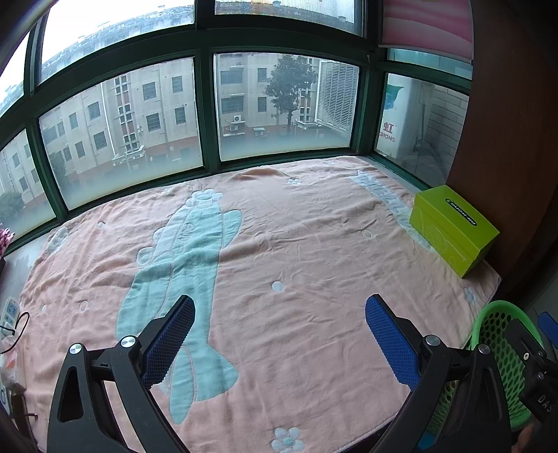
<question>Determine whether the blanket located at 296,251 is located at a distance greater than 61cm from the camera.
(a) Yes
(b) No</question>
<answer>(b) No</answer>
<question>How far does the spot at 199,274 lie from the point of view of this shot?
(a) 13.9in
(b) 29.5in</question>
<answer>(a) 13.9in</answer>
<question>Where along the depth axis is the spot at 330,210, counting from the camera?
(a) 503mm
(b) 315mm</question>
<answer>(a) 503mm</answer>
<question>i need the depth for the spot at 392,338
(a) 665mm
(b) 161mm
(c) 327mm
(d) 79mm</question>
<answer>(d) 79mm</answer>
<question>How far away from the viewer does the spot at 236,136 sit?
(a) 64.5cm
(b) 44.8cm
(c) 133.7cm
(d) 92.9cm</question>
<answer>(a) 64.5cm</answer>
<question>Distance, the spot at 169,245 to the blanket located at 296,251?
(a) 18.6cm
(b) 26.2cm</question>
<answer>(b) 26.2cm</answer>
